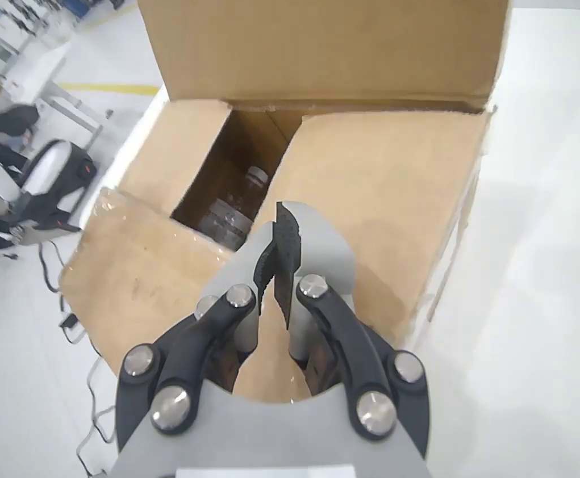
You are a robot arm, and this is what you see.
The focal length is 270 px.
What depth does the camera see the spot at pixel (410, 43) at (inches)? 5.4
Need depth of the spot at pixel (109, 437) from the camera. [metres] 1.144
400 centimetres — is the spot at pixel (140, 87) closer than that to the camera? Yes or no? yes
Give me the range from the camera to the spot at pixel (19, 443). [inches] 55.3
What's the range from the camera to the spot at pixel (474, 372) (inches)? 9.0
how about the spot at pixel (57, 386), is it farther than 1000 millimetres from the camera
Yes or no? yes
